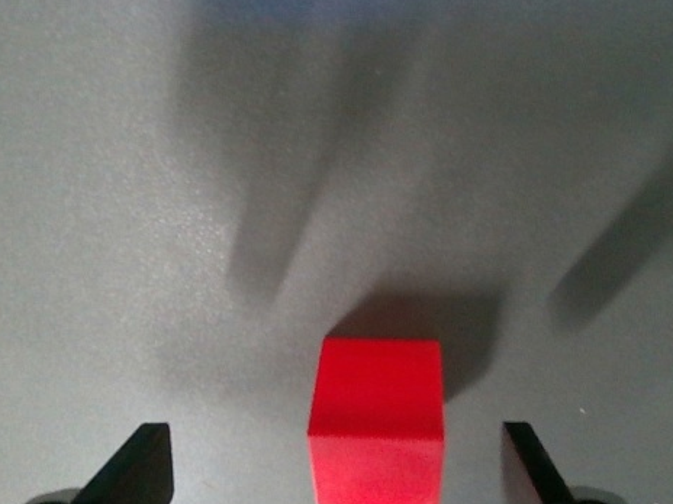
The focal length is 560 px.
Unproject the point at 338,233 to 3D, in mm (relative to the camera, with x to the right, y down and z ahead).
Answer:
(1, -5, 150)

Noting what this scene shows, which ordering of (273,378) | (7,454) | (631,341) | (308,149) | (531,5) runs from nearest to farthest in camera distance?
(531,5), (308,149), (631,341), (273,378), (7,454)

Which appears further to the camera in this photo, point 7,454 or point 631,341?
point 7,454

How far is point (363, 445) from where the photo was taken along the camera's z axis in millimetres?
145

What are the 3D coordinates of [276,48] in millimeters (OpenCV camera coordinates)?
(-13, -44, 122)

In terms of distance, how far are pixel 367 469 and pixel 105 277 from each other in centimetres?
9.4

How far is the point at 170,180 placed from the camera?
146mm

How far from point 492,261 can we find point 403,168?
37 millimetres

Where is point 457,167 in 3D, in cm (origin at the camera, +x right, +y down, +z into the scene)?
(2.9, -2.1, 13.4)

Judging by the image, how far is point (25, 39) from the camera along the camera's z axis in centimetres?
12.7

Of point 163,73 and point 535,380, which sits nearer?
point 163,73

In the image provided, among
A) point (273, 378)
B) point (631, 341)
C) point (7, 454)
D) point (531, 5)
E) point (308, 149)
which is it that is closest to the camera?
point (531, 5)

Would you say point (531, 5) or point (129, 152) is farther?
point (129, 152)

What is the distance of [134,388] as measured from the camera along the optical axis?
0.651 ft

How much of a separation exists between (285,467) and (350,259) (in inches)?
4.17

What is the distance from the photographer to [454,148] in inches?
5.18

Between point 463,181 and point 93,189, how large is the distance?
96 millimetres

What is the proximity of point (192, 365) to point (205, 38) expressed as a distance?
0.108 meters

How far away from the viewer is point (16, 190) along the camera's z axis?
0.153 m

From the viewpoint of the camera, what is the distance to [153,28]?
4.82 inches

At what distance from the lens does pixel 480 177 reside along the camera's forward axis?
0.135 m

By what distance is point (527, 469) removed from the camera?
12.1 centimetres

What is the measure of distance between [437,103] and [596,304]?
76 millimetres
